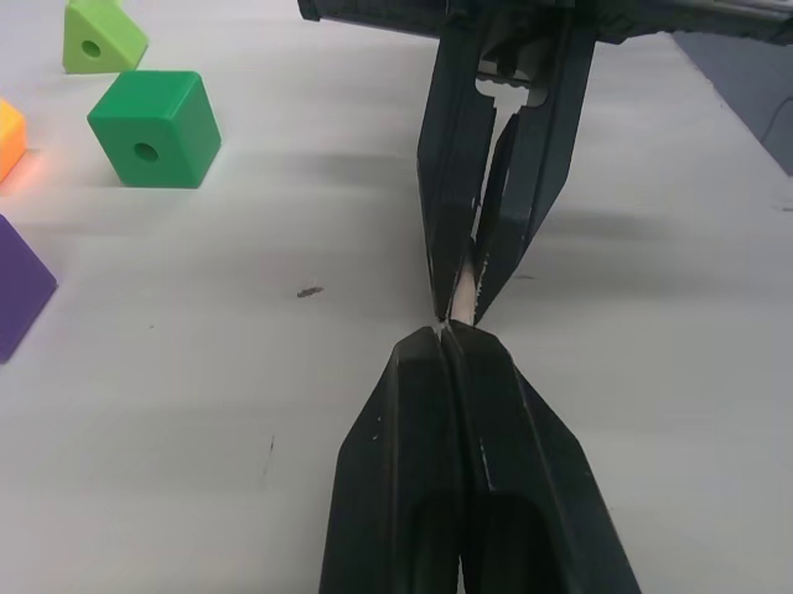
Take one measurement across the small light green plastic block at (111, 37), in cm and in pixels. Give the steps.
Actual size ≈ 3.5 cm
Edge pixels: (65, 37), (146, 37)
Size in the image = 146 − 65 = 81 px
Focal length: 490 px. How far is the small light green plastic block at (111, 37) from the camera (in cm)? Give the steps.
Depth = focal length × actual size / size in the image = 490 × 3.5 / 81 = 21.2 cm
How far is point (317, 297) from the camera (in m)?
0.137
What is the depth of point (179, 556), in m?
0.096
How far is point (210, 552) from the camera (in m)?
0.096
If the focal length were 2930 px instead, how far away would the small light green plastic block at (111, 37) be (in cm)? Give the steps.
Depth = focal length × actual size / size in the image = 2930 × 3.5 / 81 = 126.6 cm
